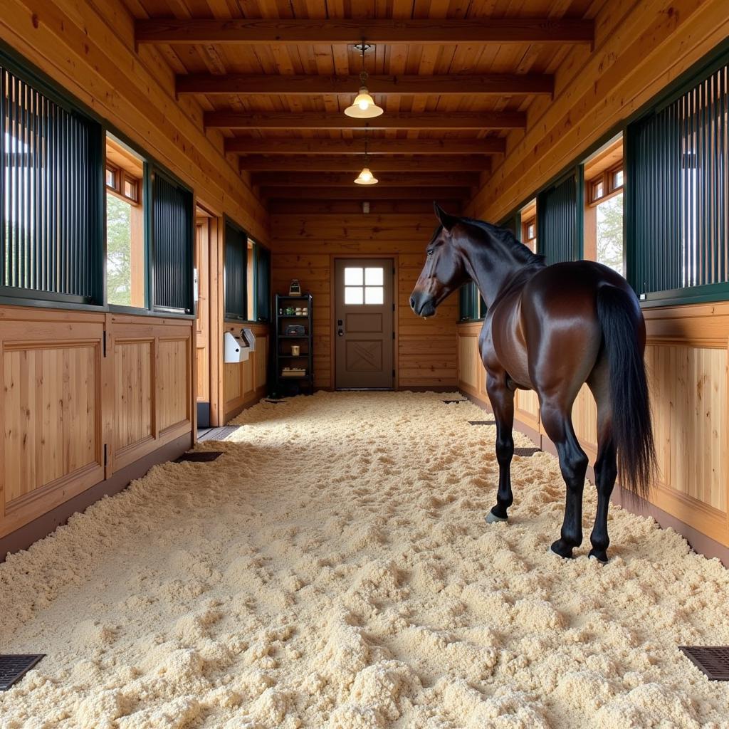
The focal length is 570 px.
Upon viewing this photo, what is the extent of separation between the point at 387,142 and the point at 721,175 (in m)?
4.46

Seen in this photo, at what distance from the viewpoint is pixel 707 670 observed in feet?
4.70

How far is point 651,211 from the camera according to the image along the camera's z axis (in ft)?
9.34

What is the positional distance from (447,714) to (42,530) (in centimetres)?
187

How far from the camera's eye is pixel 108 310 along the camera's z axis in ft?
10.1

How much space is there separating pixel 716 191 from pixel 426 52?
8.65 ft

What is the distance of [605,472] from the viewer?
213 centimetres

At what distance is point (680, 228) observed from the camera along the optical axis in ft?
8.43

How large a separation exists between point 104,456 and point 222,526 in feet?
2.90

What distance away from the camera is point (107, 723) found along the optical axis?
1196mm

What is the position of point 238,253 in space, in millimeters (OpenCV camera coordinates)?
(-1488, -1312, 6746)

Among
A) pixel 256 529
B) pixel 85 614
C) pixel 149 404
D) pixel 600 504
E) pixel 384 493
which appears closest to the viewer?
pixel 85 614

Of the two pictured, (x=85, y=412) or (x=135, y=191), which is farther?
(x=135, y=191)

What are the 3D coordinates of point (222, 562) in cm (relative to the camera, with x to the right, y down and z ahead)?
(-54, 75, 217)

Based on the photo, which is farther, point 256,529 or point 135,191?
point 135,191

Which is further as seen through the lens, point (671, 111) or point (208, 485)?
point (208, 485)

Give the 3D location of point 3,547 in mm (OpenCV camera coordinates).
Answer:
(-1323, 669, 2098)

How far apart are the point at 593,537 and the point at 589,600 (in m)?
0.39

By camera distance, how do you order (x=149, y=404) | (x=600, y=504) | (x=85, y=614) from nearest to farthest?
(x=85, y=614) → (x=600, y=504) → (x=149, y=404)

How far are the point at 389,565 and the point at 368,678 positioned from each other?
27.0 inches

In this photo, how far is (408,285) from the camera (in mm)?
8812

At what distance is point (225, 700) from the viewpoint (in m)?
1.29

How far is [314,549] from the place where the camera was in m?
2.27
